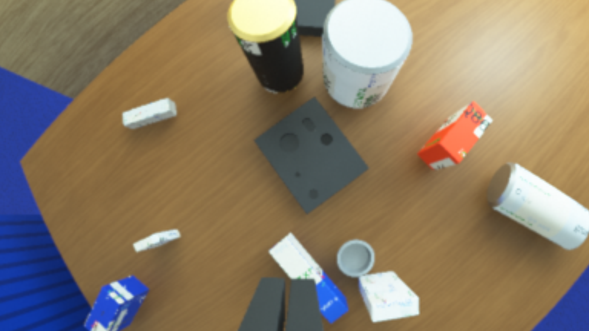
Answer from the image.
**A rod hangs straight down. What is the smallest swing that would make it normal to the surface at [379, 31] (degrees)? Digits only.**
0

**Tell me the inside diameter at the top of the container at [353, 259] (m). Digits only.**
0.031

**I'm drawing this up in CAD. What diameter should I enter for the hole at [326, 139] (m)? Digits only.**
0.012

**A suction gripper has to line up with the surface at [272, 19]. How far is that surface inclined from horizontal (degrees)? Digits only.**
1

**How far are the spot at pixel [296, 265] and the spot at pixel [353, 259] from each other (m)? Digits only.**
0.069

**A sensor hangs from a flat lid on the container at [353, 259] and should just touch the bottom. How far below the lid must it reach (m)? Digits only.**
0.014

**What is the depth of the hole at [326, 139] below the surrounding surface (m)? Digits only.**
0.008

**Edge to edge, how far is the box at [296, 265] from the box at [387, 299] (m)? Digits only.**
0.017

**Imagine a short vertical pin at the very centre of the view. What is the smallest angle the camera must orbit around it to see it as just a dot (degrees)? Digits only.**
7

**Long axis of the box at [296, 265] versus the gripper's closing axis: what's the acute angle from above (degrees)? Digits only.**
50

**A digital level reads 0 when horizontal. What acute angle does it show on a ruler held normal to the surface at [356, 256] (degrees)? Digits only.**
89

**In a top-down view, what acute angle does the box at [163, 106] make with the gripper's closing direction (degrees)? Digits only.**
14

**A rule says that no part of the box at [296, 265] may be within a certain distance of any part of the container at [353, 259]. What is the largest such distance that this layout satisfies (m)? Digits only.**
0.017

